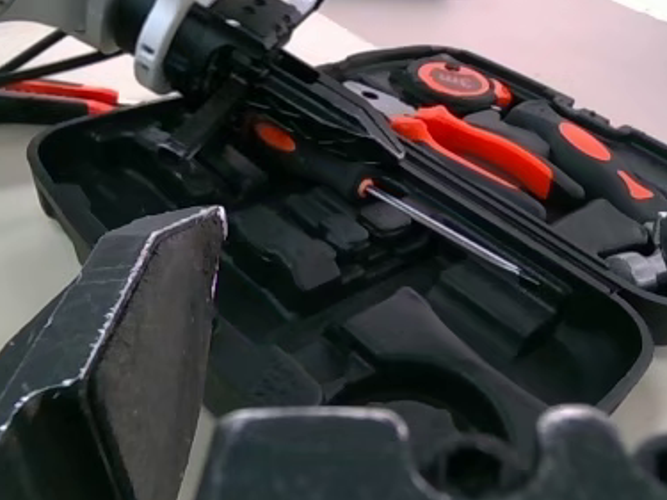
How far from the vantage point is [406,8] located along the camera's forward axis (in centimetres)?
63.6

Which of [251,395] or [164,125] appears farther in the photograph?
[164,125]

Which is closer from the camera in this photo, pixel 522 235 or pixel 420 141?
pixel 522 235

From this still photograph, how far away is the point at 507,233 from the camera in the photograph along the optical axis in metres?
0.285

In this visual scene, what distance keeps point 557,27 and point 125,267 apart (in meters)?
0.670

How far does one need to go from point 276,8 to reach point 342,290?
0.126 metres

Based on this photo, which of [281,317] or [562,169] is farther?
[562,169]

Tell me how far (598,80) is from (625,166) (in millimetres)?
222

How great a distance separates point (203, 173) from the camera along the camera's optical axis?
315mm

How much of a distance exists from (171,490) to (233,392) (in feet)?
0.438

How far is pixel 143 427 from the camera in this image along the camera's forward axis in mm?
71

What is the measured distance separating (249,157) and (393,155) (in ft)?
0.223

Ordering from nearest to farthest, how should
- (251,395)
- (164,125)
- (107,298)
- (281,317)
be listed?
(107,298) → (251,395) → (281,317) → (164,125)

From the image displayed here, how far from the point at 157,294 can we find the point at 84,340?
0.013m

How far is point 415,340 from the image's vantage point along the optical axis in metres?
0.238

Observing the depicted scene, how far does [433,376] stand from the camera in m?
0.230

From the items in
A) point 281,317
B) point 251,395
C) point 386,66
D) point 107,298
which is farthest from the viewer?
point 386,66

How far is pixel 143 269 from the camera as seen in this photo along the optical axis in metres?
0.074

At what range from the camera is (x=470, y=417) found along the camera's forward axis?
8.75 inches

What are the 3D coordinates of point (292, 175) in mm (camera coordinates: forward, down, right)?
(319, -34, -18)

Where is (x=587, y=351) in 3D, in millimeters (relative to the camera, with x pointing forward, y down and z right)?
(256, 37, 94)

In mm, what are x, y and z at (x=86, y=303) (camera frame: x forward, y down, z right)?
(68, 5, -23)

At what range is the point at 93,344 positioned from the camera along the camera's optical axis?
64mm
